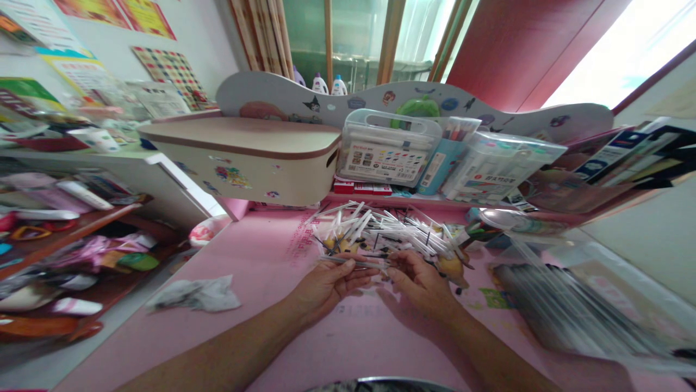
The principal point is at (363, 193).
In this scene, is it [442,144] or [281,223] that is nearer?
[442,144]

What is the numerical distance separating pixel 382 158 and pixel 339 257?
0.803 ft

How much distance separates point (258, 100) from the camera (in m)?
0.308

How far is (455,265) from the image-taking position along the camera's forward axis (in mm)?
368

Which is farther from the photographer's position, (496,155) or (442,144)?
(442,144)

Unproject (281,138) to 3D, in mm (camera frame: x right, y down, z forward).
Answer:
(-115, -103, 238)

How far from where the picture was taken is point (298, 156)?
0.676 ft

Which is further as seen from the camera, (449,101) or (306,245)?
(306,245)

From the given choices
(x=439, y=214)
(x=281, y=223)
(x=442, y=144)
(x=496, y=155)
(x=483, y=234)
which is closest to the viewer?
(x=496, y=155)

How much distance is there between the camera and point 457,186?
31.4 cm

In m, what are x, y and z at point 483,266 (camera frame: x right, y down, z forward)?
(0.269, 0.214, 0.375)

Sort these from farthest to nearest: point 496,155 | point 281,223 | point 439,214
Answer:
point 439,214
point 281,223
point 496,155

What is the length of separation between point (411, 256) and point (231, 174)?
0.314m

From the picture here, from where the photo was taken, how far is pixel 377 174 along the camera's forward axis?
1.077 ft

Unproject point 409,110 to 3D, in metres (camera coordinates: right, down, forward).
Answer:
(0.084, -0.196, 0.299)

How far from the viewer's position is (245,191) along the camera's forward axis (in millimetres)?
258

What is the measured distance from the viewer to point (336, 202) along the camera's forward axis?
20.12 inches

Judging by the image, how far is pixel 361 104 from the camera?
307 millimetres

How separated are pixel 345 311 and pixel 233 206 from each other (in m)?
0.371

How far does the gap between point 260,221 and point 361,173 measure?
0.321 m

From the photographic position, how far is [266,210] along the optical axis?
1.541ft

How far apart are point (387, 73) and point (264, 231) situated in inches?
97.16

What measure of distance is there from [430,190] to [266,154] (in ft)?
0.998
